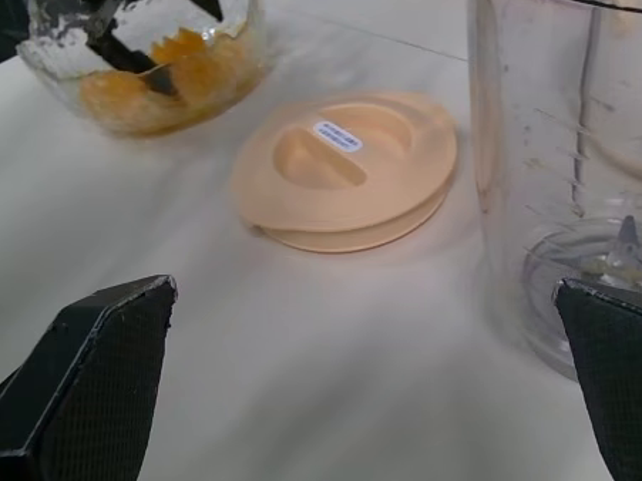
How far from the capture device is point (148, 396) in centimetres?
8.7

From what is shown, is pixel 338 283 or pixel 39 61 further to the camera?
pixel 39 61

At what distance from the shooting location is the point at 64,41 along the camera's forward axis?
0.447 m

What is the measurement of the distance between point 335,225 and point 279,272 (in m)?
0.037

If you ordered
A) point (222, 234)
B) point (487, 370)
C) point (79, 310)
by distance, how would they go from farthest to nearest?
1. point (222, 234)
2. point (487, 370)
3. point (79, 310)

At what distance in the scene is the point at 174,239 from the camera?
0.326 meters

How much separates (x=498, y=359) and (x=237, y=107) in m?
0.278

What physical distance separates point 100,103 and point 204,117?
0.071 meters

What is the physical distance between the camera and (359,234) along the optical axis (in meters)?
0.290

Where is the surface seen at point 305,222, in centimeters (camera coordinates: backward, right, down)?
(-29.5, -0.8, -0.9)

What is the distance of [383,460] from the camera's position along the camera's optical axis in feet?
0.690

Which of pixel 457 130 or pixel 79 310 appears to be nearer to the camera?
pixel 79 310

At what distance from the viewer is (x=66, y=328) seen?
0.071 m

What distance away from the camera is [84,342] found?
0.068 m

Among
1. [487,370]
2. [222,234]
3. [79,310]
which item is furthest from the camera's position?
[222,234]

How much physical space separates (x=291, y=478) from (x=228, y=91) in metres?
0.295

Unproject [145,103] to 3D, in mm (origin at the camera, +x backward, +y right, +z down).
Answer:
(-389, -120, -94)

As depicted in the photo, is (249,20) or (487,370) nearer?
(487,370)

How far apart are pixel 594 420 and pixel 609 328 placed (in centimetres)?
1.6

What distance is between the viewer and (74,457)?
6.2cm

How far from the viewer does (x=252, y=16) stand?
16.27 inches

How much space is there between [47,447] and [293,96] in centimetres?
38.8

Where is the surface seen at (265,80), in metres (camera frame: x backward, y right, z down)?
(-0.448, -0.043, -0.127)
